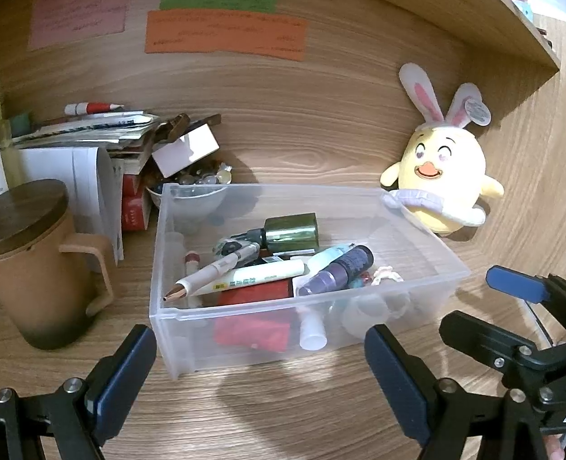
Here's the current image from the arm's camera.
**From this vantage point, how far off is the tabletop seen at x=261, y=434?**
Depth: 14.5 centimeters.

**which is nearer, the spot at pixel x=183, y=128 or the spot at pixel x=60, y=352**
the spot at pixel x=60, y=352

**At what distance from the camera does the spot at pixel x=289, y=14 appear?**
Estimated at 29.2 centimeters.

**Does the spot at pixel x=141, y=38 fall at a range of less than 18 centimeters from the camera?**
No

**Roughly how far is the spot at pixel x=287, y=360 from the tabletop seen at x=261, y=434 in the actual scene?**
It's about 6.4 centimeters.

